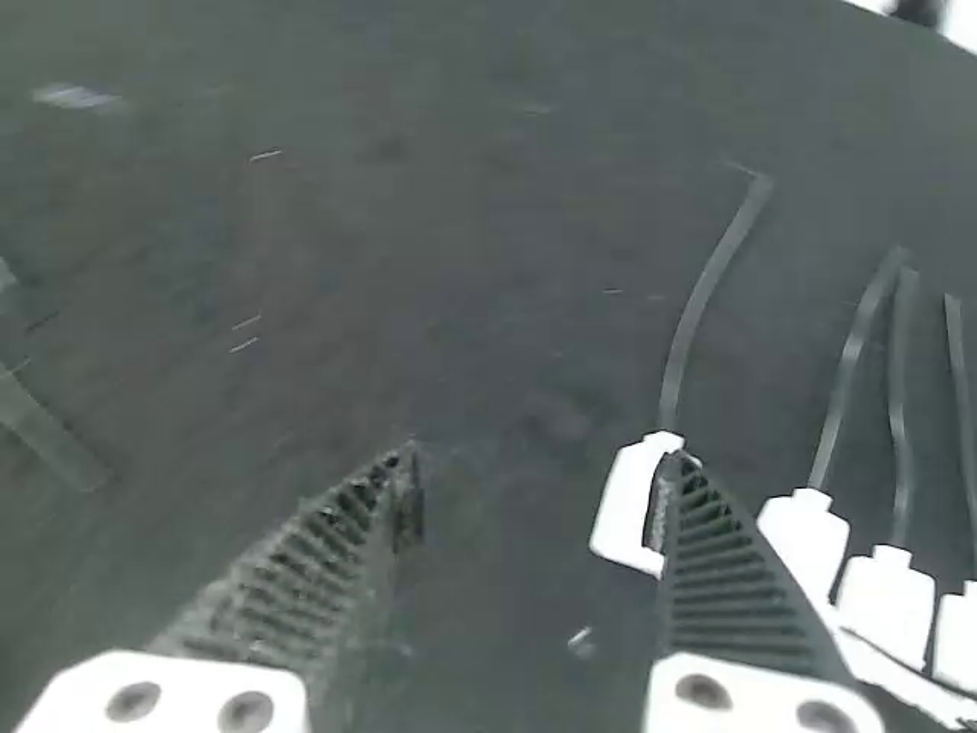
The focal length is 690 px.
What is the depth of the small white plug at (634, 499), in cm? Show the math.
Real size ≈ 5.8 cm
Opposite edges: (624, 566), (646, 433)
Size in pixels = √((646 - 624)² + (566 - 433)²) = 135 px
Distance = focal length × real size / size in pixels = 690 × 5.8 / 135 = 29.6 cm
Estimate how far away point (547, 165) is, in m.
0.311
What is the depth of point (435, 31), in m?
0.313
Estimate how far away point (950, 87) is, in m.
0.327
